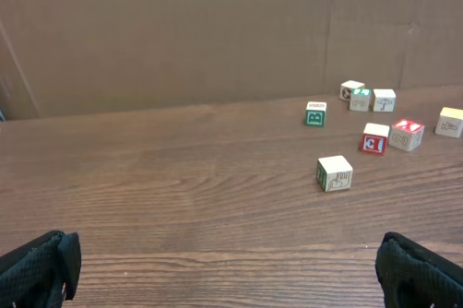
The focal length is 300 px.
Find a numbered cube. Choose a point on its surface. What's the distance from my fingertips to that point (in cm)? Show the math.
Where the fingertips would meet: at (214, 249), depth ≈ 9.5 cm
Numbered cube: at (407, 129), depth ≈ 39.6 cm
Forward = object depth − fingertip depth = 39.6 − 9.5 = 30.1 cm
Right of the fingertips ≈ 25.4 cm
Down from the fingertips ≈ -5.2 cm
Total distance = √(forward² + right² + down²) = √(30.1² + 25.4² + (-5.2)²) = 39.7 cm
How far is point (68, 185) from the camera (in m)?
0.42
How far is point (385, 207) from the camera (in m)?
0.32
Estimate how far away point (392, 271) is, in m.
0.08
